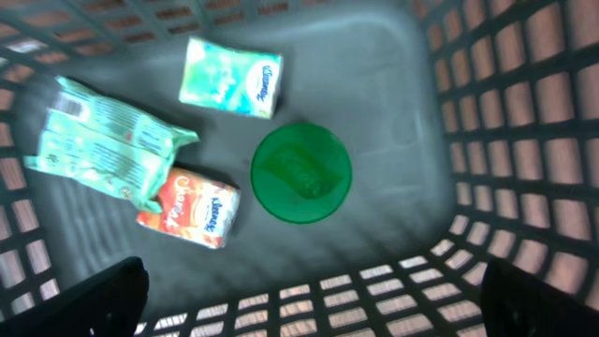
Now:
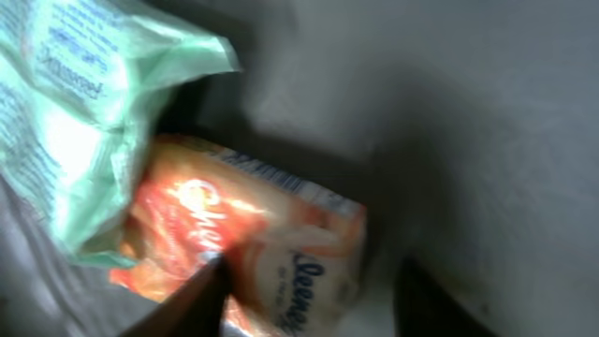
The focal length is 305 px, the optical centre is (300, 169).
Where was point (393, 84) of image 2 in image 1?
[249, 141]
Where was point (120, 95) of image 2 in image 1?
[167, 148]
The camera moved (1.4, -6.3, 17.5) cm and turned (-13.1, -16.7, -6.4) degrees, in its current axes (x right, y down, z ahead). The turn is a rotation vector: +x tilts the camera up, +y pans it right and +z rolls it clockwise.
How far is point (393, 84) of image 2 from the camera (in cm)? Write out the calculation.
In image 1: (249, 141)
Lens distortion: small
With the camera's turn undone = (249, 141) rotated by (13.1, 16.7, 6.4) degrees = (346, 67)
Parallax in x = 346 - 393 = -47 px
Pixels from centre = 346 - 300 = 46 px
Depth = (focal length * move right - pixels from centre * move ahead) / parallax = (305 * 1.4 - 46 * 17.5) / (-47) = (427 - 805) / (-47) = -378 / (-47) = 8.0 cm
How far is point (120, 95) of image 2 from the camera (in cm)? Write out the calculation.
In image 1: (167, 148)
Lens distortion: small
With the camera's turn undone = (167, 148) rotated by (13.1, 16.7, 6.4) degrees = (267, 70)
Parallax in x = 267 - 120 = 147 px
Pixels from centre = 267 - 300 = -33 px
Depth = (focal length * move right - pixels from centre * move ahead) / parallax = (305 * 1.4 - (-33) * 17.5) / 147 = (427 - (-577.5)) / 147 = 1004.5 / 147 = 6.8 cm
